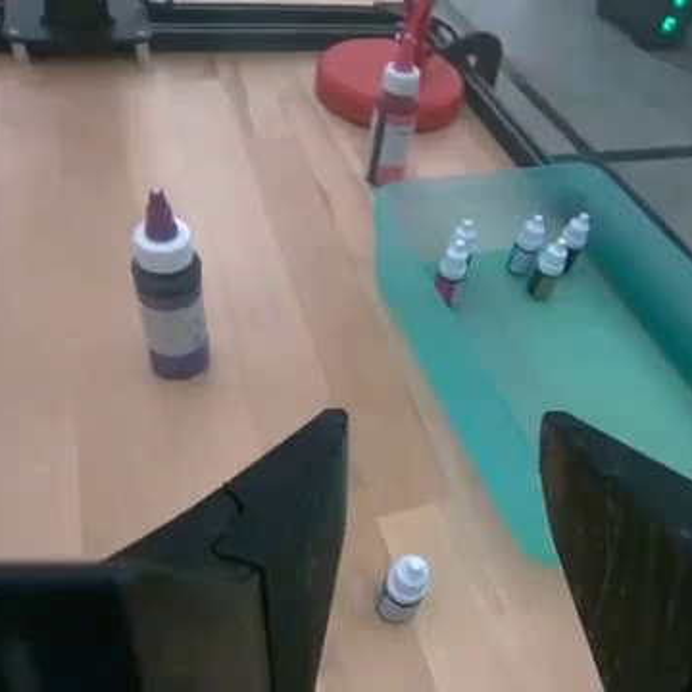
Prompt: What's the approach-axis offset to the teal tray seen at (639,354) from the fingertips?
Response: 311 millimeters

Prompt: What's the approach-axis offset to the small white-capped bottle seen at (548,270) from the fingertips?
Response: 334 millimeters

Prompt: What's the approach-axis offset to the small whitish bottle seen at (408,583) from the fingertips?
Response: 122 millimeters

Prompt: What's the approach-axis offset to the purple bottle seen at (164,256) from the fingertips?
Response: 203 millimeters

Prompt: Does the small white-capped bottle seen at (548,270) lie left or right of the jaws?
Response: right

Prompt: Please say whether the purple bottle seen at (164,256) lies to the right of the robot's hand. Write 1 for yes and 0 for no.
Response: 0

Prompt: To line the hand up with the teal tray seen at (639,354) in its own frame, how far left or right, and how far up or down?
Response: right 166 millimeters, then down 105 millimeters

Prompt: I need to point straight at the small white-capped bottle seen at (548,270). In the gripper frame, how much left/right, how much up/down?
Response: right 103 millimeters, then down 50 millimeters

